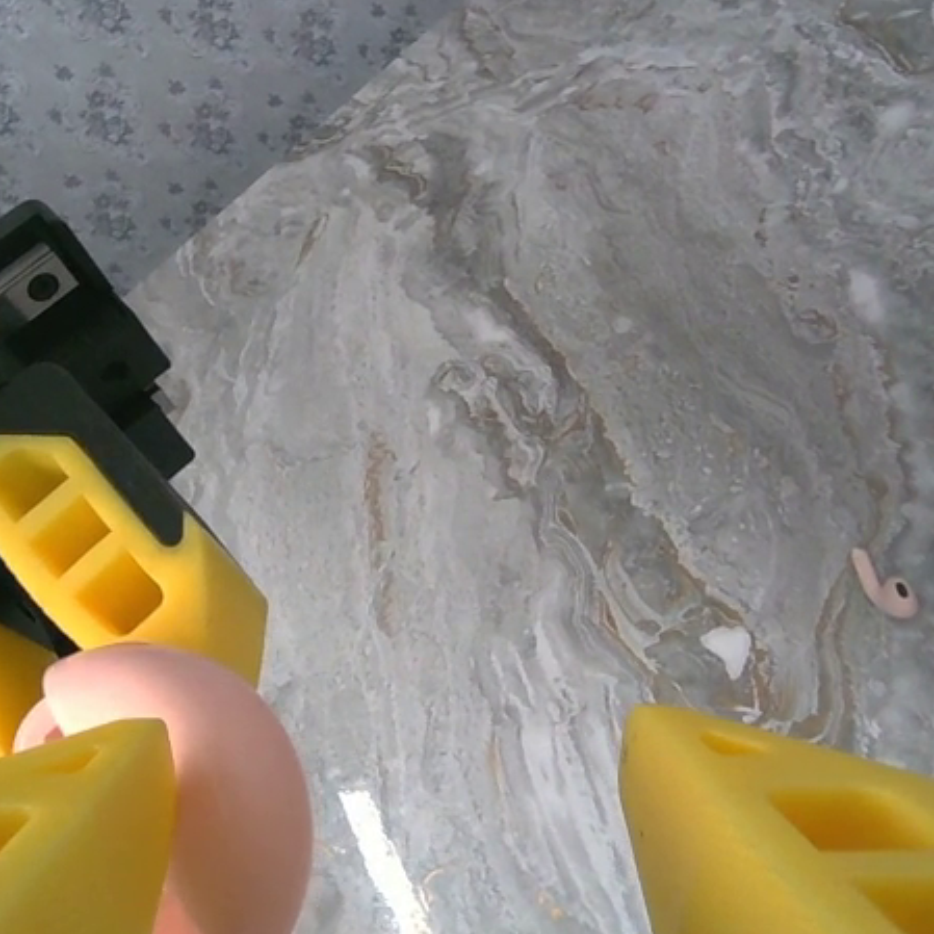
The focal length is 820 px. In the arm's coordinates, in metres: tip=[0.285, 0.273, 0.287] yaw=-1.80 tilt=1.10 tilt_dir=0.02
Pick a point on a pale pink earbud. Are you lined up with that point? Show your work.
Pale pink earbud: pixel (891, 595)
Going straight down, the gripper lands at: (728, 906)
Gap right in the picture ≈ 0.086 m
Gap up in the picture ≈ 0.101 m
Picture right, in the arm's axes = (cos(yaw), sin(yaw)) = (cos(-1.80), sin(-1.80)) = (-0.227, -0.974)
Picture up, in the arm's axes = (-sin(yaw), cos(yaw)) = (0.974, -0.227)
Move = gap right × picture right + gap up × picture up = 0.086 × (-0.227, -0.974) + 0.101 × (0.974, -0.227) = (0.079, -0.107) m
New position = tip + move = (0.285, 0.273) + (0.079, -0.107) = (0.364, 0.166) m
Length of the move = √(0.079² + (-0.107)²) = 0.133 m
Lined up (within 0.02 m)? 0.133 ≥ 0.02, so no
